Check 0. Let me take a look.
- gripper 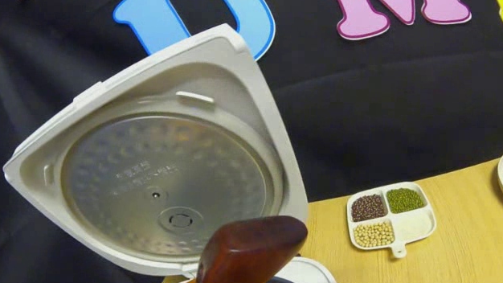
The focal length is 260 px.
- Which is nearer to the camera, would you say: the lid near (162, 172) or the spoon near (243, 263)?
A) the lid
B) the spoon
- B
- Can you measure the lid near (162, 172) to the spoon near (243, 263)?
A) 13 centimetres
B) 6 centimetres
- A
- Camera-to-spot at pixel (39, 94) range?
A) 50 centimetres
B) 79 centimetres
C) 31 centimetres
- A
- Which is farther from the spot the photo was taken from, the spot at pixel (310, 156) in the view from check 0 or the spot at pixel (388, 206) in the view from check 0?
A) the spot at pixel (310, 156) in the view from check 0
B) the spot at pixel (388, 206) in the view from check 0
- A
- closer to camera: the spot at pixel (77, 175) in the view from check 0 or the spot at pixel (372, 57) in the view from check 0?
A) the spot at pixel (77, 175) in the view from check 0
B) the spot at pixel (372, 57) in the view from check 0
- A
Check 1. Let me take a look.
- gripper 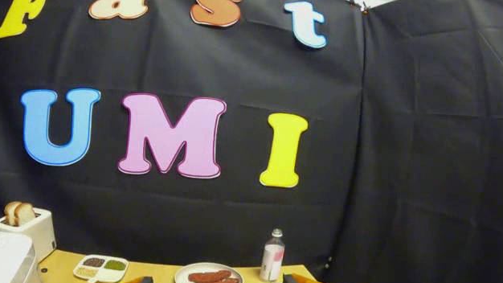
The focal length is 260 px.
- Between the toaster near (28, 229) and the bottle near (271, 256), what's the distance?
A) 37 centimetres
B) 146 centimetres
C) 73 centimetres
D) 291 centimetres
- C
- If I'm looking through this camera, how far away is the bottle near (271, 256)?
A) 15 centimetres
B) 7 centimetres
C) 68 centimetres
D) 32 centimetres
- C
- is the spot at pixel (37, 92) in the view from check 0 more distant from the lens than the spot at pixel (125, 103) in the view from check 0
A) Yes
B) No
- A
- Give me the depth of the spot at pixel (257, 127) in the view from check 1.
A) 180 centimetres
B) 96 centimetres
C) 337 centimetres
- B
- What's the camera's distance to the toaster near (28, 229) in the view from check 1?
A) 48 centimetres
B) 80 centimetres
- A
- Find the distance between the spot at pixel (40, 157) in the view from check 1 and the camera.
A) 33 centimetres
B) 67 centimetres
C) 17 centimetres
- B
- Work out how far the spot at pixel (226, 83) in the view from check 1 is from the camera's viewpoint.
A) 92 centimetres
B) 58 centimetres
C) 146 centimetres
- A
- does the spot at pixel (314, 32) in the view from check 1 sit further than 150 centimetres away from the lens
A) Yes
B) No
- B
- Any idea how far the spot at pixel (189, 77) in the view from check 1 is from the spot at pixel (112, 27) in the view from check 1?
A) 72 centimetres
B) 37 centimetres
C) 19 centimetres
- B
